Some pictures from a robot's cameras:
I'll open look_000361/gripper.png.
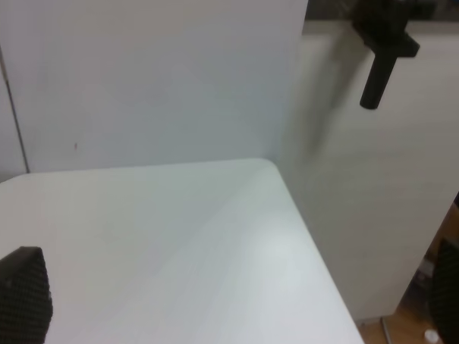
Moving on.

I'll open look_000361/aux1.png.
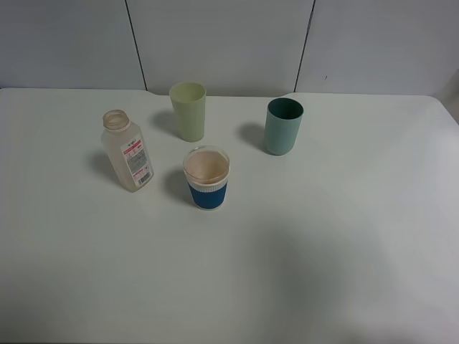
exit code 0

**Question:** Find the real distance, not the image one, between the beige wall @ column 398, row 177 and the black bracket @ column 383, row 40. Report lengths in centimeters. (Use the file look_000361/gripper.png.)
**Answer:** About 41.7 centimeters apart.

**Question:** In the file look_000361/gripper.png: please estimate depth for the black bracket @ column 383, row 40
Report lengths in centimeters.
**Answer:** It's 73.9 centimeters away.

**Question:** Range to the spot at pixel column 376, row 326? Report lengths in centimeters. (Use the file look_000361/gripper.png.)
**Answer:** It's 155.9 centimeters away.

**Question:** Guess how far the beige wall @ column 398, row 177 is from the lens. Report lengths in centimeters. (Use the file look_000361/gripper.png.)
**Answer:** Roughly 106.1 centimeters.

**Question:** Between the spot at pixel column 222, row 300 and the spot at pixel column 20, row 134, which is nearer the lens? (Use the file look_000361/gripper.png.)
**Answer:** The spot at pixel column 222, row 300, I think.

